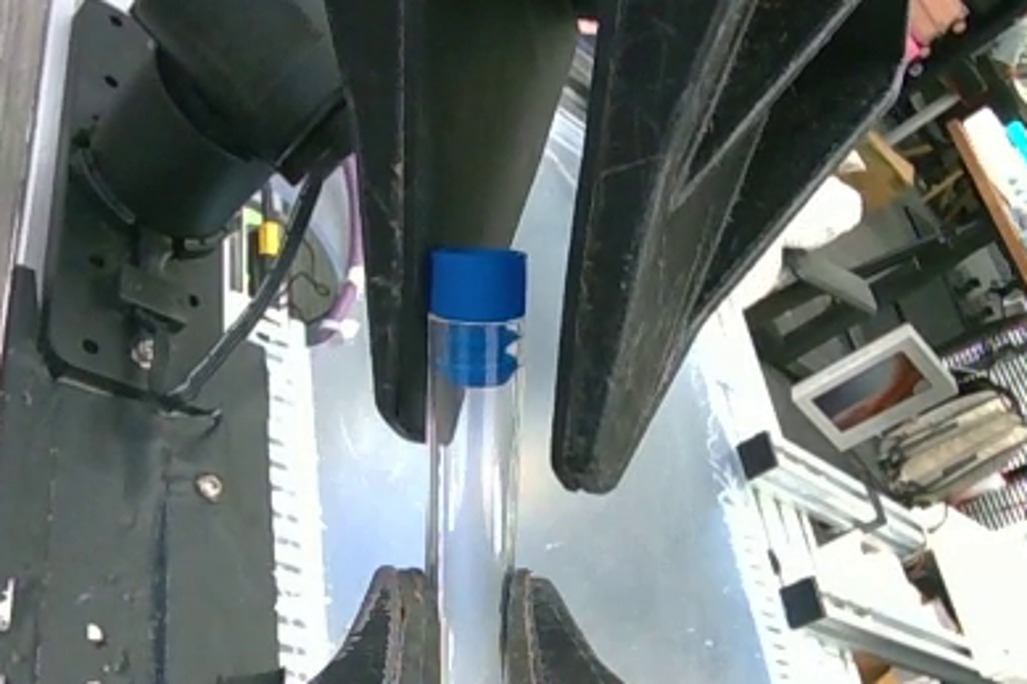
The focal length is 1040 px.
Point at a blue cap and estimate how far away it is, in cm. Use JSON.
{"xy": [476, 286], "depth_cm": 13.1}
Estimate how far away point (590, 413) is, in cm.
12.7
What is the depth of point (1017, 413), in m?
3.518
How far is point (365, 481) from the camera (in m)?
0.451
